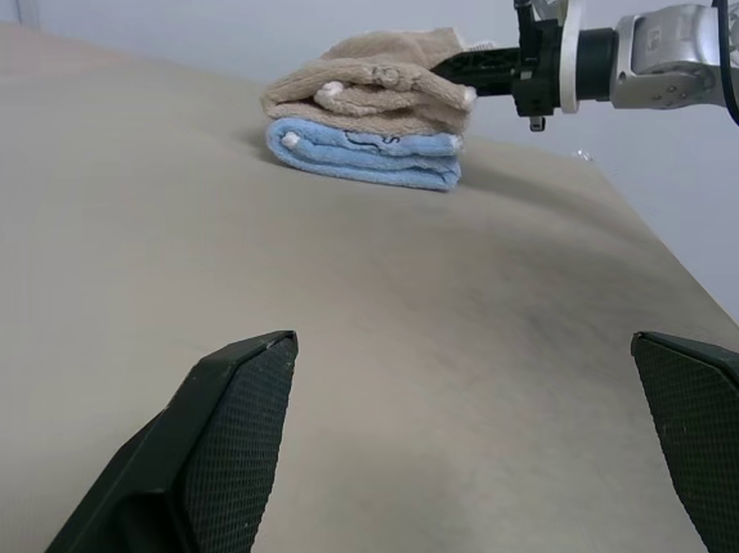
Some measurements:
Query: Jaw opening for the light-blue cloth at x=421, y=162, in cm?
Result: About 3.4 cm.
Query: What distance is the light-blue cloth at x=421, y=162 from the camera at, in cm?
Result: It's roughly 37.6 cm from the lens.
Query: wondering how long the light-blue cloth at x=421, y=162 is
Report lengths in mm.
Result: close to 141 mm
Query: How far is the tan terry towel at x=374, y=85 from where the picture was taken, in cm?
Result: Close to 36.5 cm.
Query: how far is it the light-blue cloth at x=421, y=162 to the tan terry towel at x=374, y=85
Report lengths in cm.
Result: About 6.5 cm apart.
